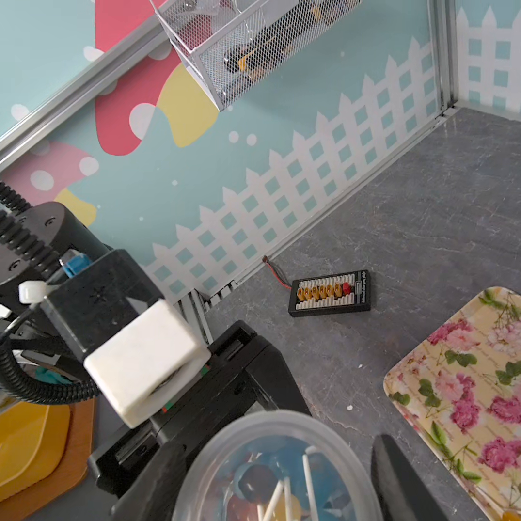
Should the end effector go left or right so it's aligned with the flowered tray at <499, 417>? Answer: Right
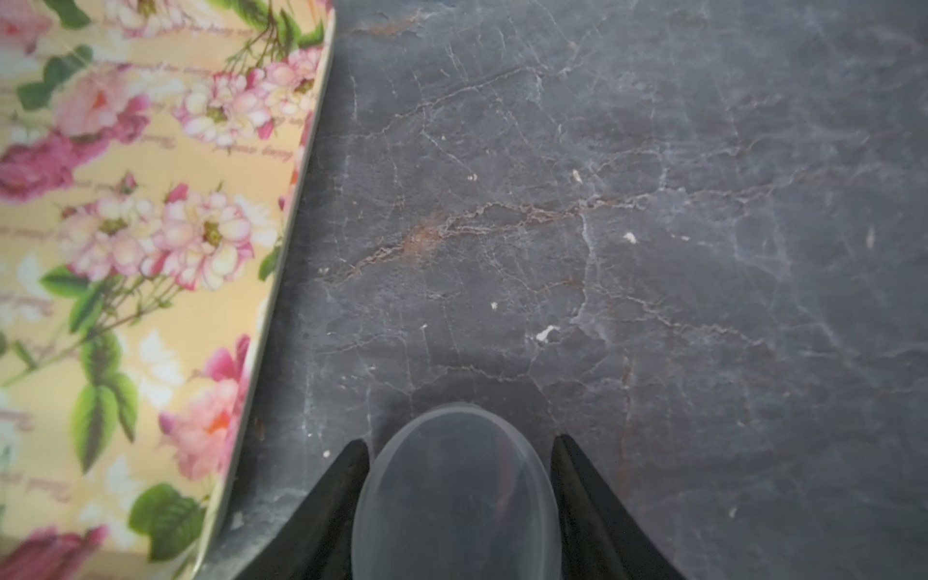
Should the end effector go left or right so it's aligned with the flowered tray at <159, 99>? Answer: Left
